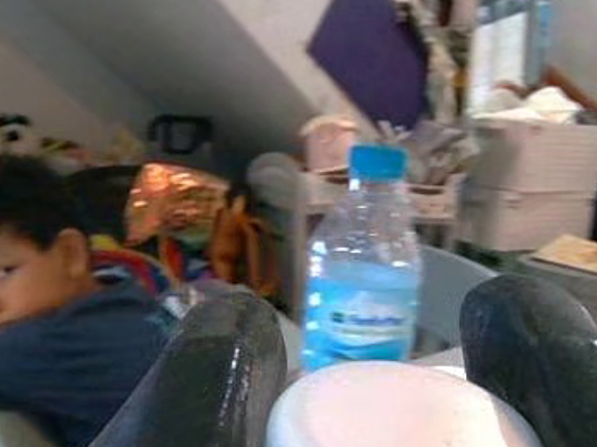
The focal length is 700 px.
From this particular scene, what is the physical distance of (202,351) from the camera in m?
0.07

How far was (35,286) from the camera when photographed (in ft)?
2.79

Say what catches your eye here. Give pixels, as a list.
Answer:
- water bottle (360,277)

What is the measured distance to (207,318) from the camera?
82mm

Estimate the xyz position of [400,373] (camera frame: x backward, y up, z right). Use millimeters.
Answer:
(-77, -17, 11)

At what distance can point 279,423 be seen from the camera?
6.8 centimetres

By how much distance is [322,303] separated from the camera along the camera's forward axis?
0.36 m

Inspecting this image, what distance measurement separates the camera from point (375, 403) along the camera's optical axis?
71 mm

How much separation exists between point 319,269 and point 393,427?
295 mm

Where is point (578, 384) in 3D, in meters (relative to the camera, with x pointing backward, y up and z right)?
(-0.067, -0.016, 0.028)

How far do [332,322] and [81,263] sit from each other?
2.013 ft

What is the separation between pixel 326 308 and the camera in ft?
1.18

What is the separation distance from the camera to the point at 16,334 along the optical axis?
0.82 meters

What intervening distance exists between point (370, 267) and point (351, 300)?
19mm
